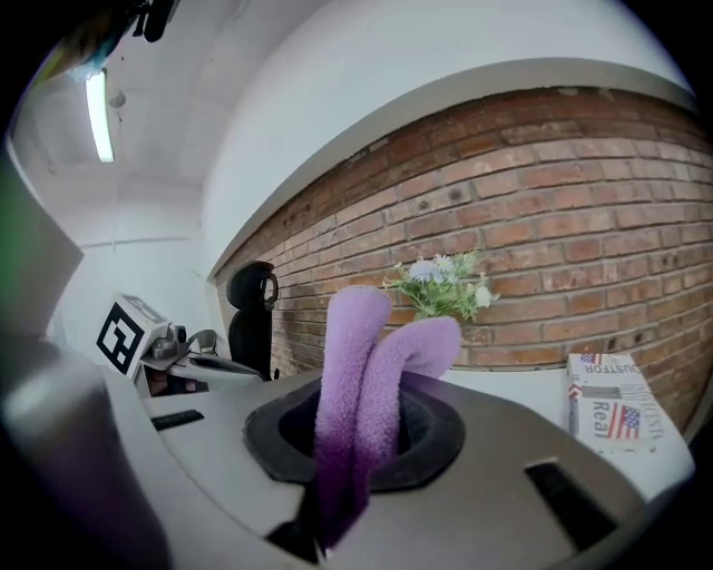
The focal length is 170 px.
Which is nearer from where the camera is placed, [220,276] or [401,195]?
[401,195]

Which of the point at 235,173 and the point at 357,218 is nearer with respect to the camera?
the point at 357,218

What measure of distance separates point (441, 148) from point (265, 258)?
100.5 cm

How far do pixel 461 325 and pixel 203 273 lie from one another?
10.238 feet

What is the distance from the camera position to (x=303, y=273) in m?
0.726

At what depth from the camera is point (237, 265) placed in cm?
130.3

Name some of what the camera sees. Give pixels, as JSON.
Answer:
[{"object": "cloth", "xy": [367, 379]}]

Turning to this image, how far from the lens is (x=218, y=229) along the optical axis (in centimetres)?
118.0

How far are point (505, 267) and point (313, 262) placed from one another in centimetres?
63.6

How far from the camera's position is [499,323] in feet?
1.077

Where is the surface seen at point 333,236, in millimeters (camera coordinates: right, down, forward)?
(-92, -173, 596)

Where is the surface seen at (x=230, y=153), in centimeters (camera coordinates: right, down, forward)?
(-105.8, -107.6, 97.0)

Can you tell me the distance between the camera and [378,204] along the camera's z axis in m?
0.478

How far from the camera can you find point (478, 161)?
0.995ft

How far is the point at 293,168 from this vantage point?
47.9cm

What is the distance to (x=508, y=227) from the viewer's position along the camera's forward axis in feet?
0.968

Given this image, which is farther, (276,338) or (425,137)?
(276,338)

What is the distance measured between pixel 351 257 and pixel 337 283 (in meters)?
0.114
